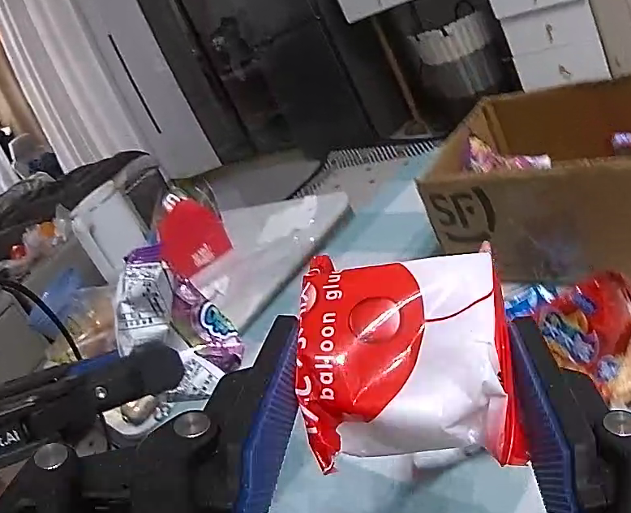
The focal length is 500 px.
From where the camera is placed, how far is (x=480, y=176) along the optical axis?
328mm

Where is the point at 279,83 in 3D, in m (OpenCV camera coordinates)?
(-0.201, -0.870, 2.427)

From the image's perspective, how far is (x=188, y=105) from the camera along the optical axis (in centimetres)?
308.0

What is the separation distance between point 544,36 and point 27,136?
4190 millimetres

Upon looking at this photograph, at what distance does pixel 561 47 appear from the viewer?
150.1cm

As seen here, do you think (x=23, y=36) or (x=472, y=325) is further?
(x=23, y=36)

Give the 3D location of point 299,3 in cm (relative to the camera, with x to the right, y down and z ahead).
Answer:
(-10.3, -111.9, 202.8)

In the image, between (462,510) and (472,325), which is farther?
(462,510)

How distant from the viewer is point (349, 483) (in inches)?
11.37

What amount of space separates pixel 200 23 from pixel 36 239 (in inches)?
73.47

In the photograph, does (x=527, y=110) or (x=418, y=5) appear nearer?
(x=527, y=110)

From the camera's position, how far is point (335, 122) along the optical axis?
236.2cm

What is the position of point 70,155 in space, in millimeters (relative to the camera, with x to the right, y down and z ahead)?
(-1776, -664, 3208)

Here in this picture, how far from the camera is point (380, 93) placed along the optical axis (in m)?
2.22

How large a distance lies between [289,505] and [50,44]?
3.67 metres

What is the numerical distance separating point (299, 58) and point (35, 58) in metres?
2.10

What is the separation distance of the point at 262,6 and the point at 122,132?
69.40 inches

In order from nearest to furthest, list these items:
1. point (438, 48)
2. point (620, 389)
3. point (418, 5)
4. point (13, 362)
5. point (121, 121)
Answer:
point (620, 389)
point (13, 362)
point (438, 48)
point (418, 5)
point (121, 121)

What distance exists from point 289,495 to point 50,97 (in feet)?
11.64

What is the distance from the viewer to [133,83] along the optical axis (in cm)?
322.9

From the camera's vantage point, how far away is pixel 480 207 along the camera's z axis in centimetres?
34.4

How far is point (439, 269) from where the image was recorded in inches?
4.21

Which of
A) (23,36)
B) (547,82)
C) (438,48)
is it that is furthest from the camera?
(23,36)
